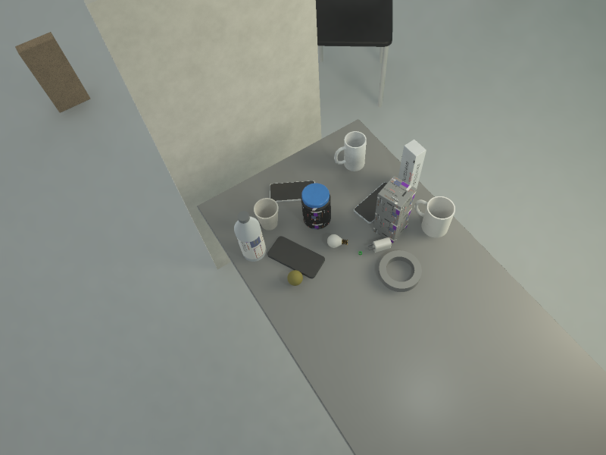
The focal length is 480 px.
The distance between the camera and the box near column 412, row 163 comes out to 1.33 m.
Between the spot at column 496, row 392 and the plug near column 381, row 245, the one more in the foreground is the spot at column 496, row 392.
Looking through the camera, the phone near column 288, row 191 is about 1.48 m away.
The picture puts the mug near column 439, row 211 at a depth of 1.38 m.
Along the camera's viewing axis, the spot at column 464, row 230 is 1.38 m out.
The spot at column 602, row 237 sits 2.32 m from the camera.
